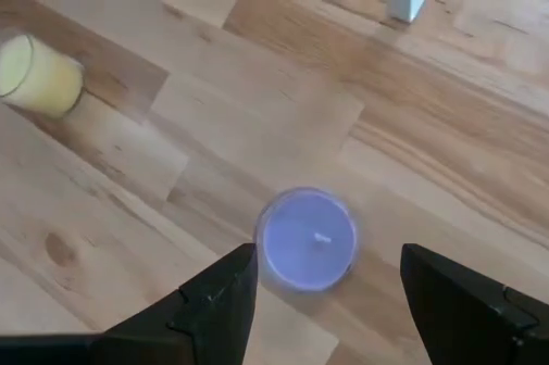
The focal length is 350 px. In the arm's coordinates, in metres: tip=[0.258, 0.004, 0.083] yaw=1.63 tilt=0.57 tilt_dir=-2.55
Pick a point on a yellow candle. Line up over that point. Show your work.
Yellow candle: at (36, 75)
Going straight down, the gripper lands at: (372, 250)
Error right in the image ≈ -0.216 m
Error up in the image ≈ 0.115 m
Image right, in the arm's axes = (cos(yaw), sin(yaw)) = (cos(1.63), sin(1.63)) = (-0.059, 0.998)
Image up, in the arm's axes = (-sin(yaw), cos(yaw)) = (-0.998, -0.059)
Move = error right × image right + error up × image up = -0.216 × (-0.059, 0.998) + 0.115 × (-0.998, -0.059) = (-0.102, -0.222) m
Target = tip + move = (0.258, 0.004) + (-0.102, -0.222) = (0.156, -0.218) m
Length of the move = √((-0.102)² + (-0.222)²) = 0.244 m
Lined up before the move (within 0.02 m)? 0.244 ≥ 0.02, so no
